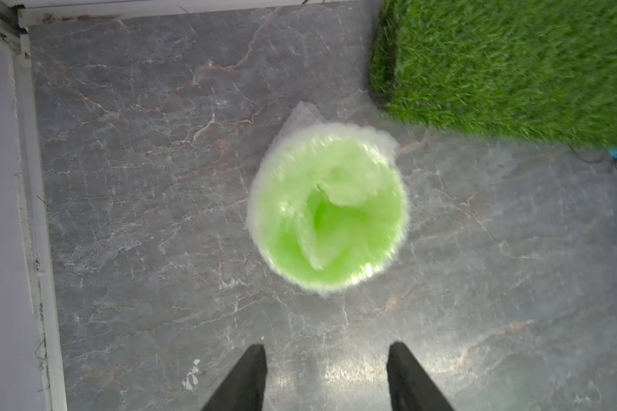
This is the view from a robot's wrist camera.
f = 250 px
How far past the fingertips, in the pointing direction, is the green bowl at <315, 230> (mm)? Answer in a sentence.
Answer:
The forward distance from the fingertips along the tool axis to the green bowl at <315, 230> is 79 millimetres.
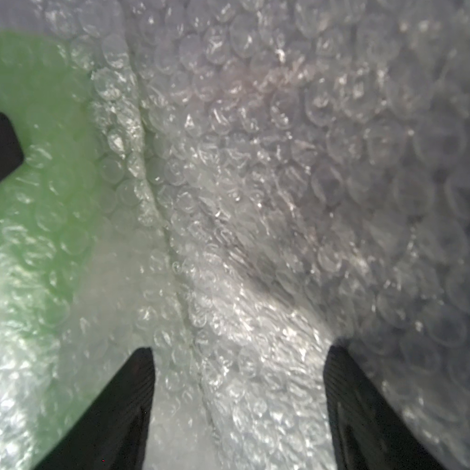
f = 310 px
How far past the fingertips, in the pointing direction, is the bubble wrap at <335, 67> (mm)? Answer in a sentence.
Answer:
The forward distance from the fingertips along the tool axis to the bubble wrap at <335, 67> is 14 millimetres.
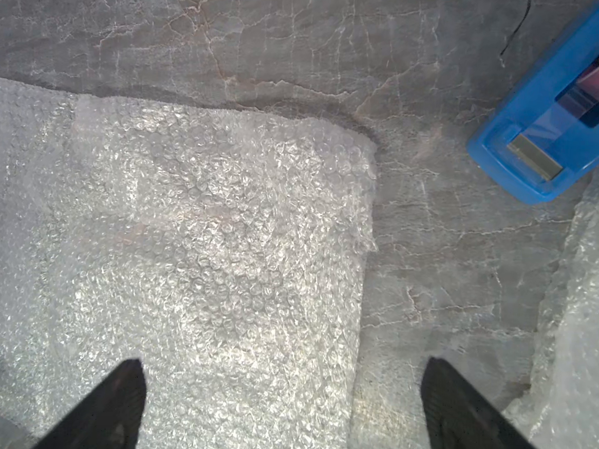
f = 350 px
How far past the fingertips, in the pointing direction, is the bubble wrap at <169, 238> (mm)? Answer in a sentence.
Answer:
The forward distance from the fingertips along the tool axis to the bubble wrap at <169, 238> is 176 millimetres.
